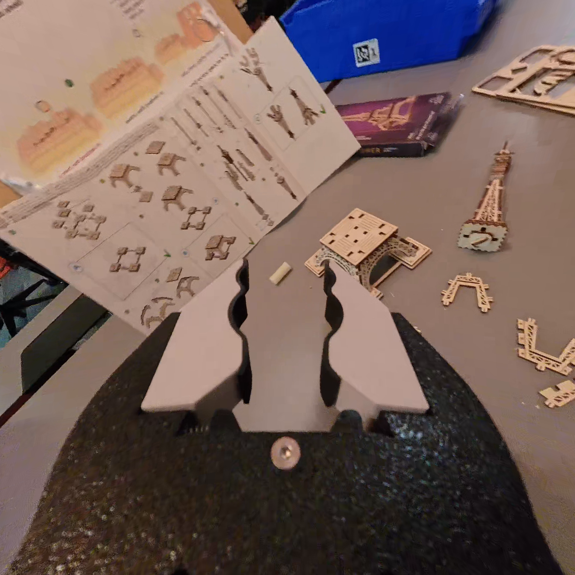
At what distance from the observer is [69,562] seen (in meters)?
0.037

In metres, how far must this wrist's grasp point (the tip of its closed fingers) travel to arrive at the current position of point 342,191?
0.187

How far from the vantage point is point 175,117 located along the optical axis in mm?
252

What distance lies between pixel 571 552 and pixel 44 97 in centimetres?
47.8

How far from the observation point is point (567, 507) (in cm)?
11.9

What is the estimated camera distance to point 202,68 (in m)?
0.273

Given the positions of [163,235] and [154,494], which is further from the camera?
[163,235]

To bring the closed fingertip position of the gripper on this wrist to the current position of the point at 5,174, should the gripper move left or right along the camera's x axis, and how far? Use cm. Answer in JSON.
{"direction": "left", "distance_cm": 25.3}

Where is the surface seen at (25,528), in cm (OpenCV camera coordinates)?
(-24.5, 22.5, 22.5)

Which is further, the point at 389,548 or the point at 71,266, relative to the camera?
the point at 71,266

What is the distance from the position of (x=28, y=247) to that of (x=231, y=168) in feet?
0.639

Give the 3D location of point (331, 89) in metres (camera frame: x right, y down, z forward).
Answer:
(0.080, -0.358, 0.437)

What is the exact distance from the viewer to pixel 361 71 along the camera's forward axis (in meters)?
0.412

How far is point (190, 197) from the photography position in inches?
10.45

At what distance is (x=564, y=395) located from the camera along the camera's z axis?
0.450 feet

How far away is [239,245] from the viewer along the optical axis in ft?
0.970

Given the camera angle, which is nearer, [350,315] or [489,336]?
[350,315]

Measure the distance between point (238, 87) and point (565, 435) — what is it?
397 mm

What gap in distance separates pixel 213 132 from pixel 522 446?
1.182 ft

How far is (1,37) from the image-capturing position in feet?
0.675

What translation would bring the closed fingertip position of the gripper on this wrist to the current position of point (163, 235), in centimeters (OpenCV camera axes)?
(-13.3, -4.2, 10.7)

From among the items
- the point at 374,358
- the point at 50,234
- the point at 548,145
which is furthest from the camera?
the point at 548,145

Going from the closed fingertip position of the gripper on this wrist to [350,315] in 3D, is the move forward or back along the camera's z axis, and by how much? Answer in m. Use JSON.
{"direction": "back", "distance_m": 0.060}

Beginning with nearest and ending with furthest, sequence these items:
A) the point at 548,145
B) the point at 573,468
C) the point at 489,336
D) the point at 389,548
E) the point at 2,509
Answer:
the point at 389,548
the point at 573,468
the point at 489,336
the point at 548,145
the point at 2,509

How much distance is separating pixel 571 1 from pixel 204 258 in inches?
22.28

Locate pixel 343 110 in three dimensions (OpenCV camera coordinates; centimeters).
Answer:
(8.2, -25.6, 35.0)

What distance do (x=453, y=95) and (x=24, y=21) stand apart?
1.471 ft
